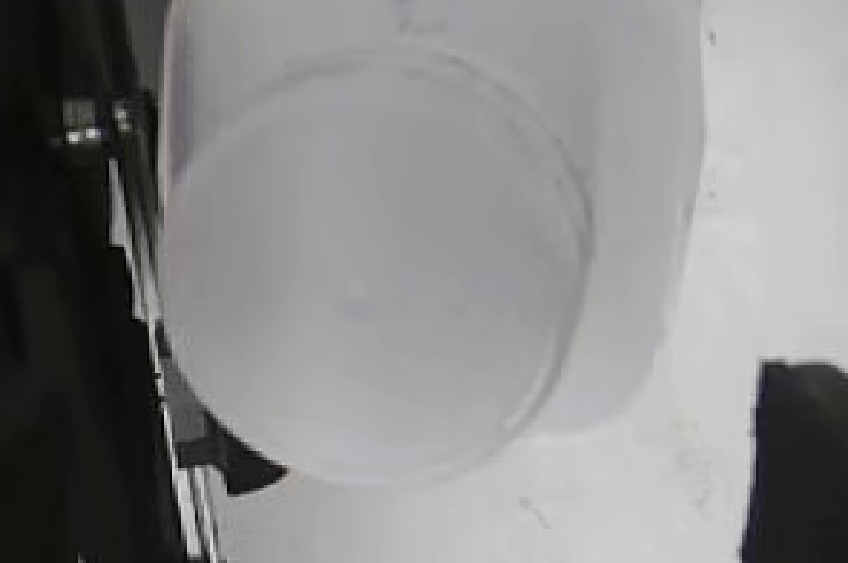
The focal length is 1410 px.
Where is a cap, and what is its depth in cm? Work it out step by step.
Location: (380, 259)
Edges: (375, 56), (375, 481)
Span in pixels = 481 − 56 = 425 px
Physical span ≈ 3.9 cm
Distance from the camera = focal length × physical span ÷ span in pixels = 1410 × 3.9 ÷ 425 = 12.9 cm
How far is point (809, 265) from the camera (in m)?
0.243
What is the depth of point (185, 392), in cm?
20.7
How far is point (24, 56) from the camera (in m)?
0.176
